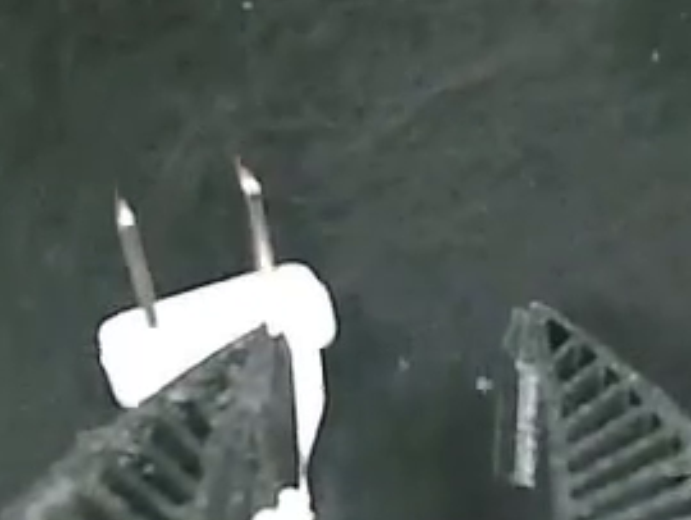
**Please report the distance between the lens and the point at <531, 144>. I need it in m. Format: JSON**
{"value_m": 0.129}

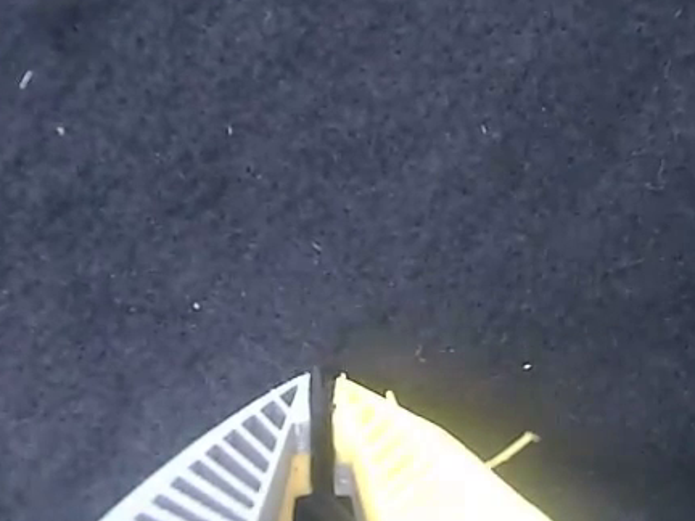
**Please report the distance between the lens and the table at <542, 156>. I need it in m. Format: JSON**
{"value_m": 0.121}

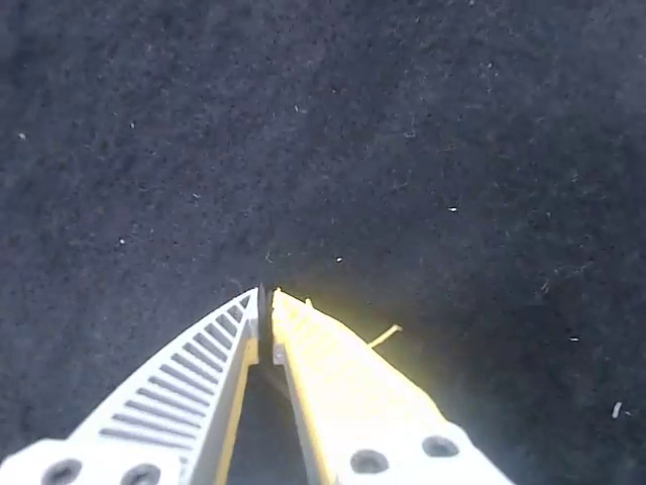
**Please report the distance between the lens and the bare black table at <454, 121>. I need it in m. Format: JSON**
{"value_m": 0.119}

